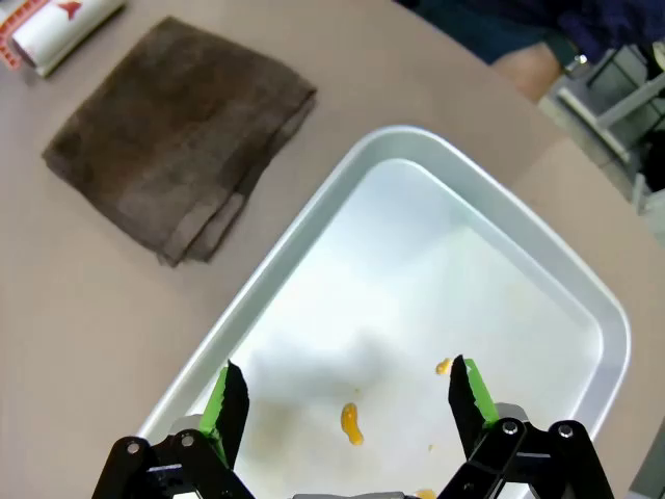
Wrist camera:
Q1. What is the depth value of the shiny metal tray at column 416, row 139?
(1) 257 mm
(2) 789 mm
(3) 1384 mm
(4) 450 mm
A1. (1) 257 mm

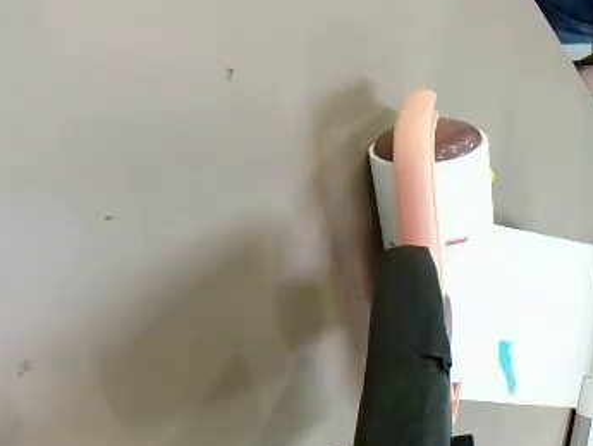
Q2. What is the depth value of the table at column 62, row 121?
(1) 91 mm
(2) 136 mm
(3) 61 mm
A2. (2) 136 mm

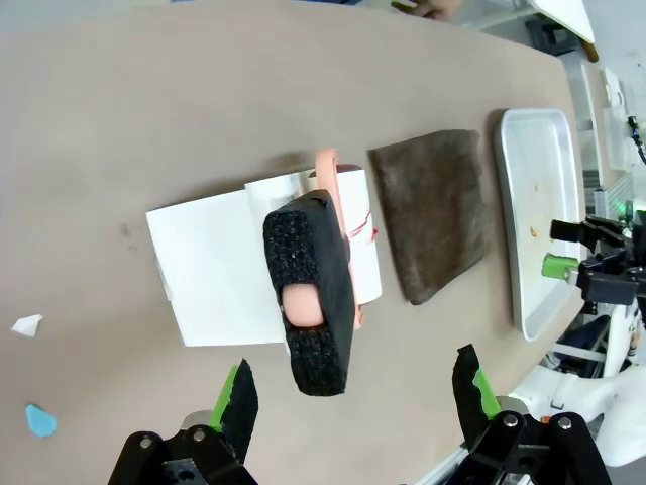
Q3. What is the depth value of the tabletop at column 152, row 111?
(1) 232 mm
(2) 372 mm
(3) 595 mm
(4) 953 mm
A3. (1) 232 mm

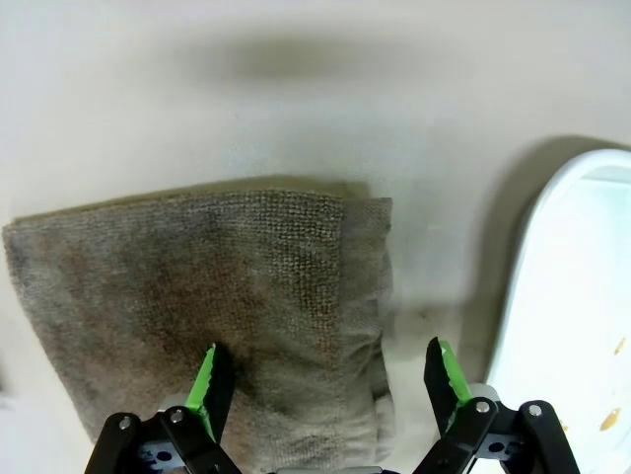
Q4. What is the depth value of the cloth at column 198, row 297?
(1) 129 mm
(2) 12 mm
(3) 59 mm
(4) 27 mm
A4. (1) 129 mm

